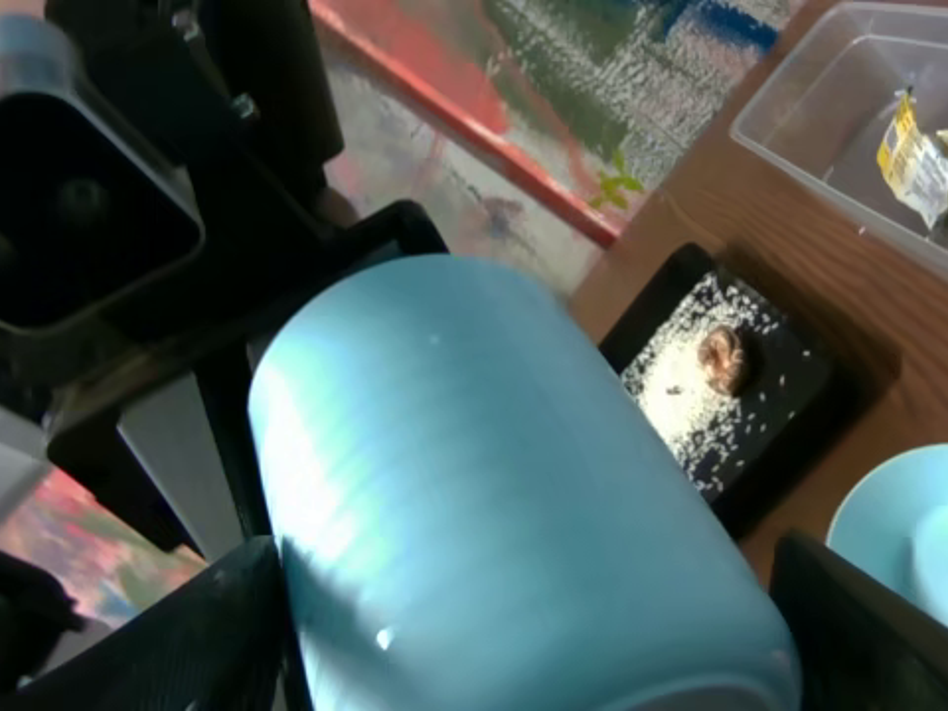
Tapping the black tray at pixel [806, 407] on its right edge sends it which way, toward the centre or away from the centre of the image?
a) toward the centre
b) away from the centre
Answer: a
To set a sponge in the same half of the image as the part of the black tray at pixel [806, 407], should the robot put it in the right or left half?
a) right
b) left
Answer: a
